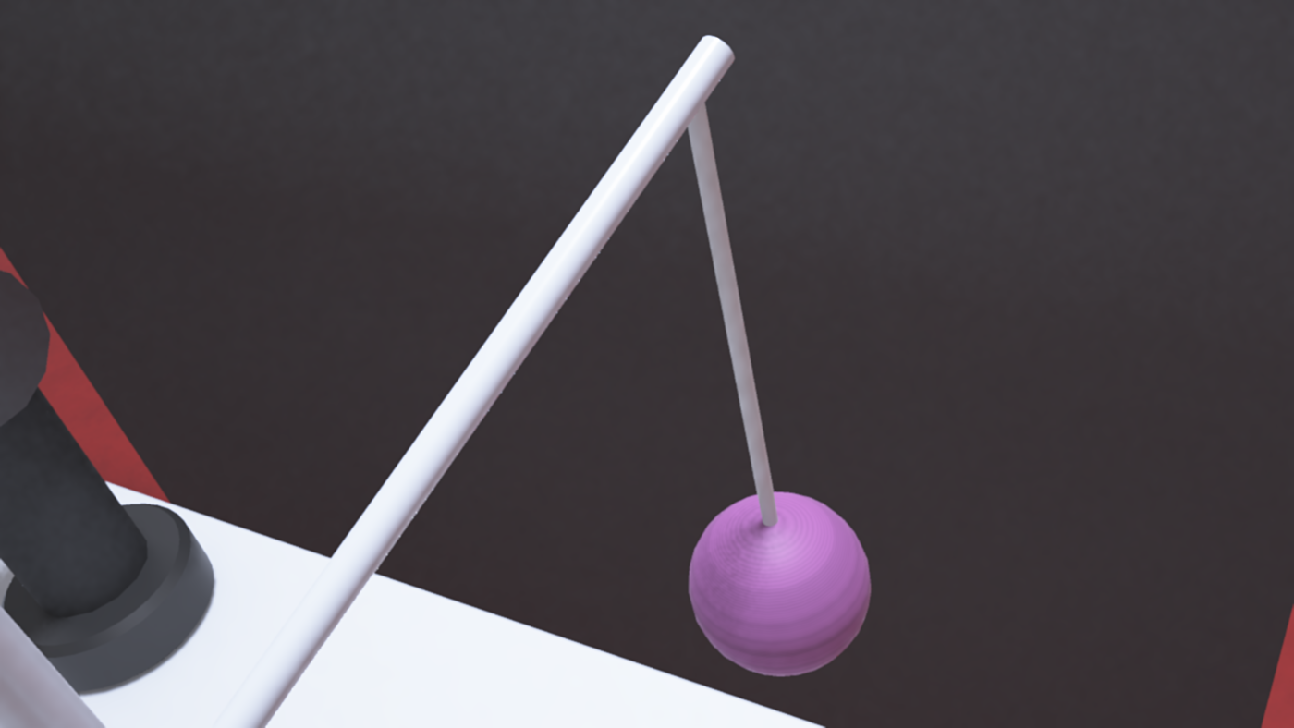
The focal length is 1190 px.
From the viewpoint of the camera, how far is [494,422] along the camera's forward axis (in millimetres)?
953

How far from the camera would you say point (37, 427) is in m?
0.513

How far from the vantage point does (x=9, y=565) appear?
0.541m

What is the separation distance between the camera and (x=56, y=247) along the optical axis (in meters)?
1.108

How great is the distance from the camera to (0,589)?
0.635 metres

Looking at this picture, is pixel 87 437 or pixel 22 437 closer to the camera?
pixel 22 437

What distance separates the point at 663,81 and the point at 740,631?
43.4 centimetres

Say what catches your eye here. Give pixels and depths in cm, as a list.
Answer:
- ball (779, 585): 26.3 cm

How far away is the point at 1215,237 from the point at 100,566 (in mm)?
538

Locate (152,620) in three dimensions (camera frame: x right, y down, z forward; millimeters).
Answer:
(-232, 120, 560)

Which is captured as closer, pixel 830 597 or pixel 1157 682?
pixel 830 597

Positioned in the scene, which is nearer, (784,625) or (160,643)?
(784,625)

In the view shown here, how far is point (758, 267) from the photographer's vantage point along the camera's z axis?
2.308 feet

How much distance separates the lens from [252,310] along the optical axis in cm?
101.6

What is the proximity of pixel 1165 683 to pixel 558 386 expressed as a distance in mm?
457

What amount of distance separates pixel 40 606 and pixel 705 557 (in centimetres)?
42.9

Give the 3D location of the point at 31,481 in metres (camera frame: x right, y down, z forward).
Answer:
(-0.265, 0.051, 0.514)

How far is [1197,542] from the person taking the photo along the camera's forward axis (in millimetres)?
684
